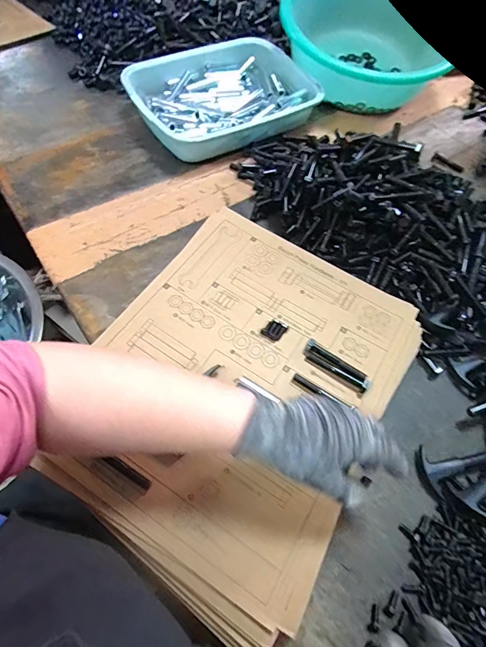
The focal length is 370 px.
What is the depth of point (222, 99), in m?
0.64
